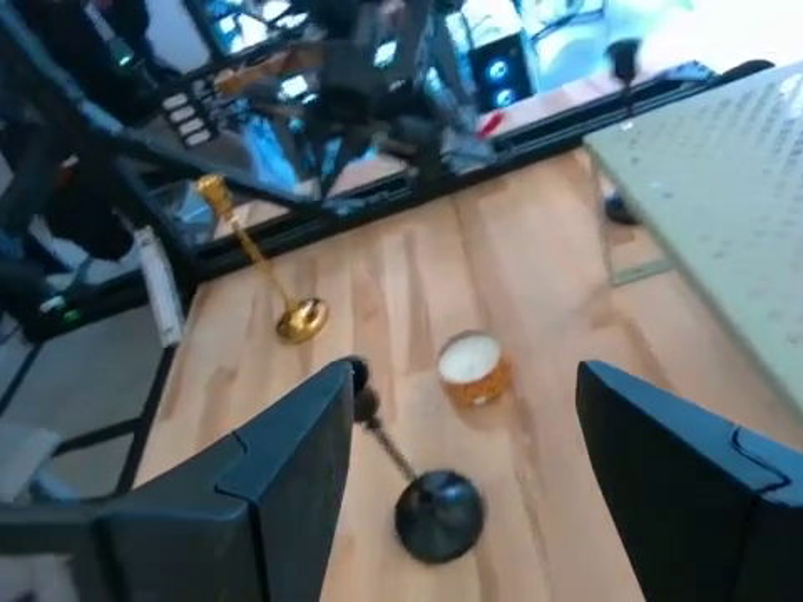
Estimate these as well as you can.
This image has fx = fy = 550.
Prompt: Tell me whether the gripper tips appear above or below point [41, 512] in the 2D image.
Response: above

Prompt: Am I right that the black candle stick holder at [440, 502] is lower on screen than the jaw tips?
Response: yes

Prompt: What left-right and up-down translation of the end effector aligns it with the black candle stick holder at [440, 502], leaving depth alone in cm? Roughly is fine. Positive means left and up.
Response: [0, -22]

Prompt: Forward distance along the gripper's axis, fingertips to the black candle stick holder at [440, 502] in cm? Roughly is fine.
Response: 22

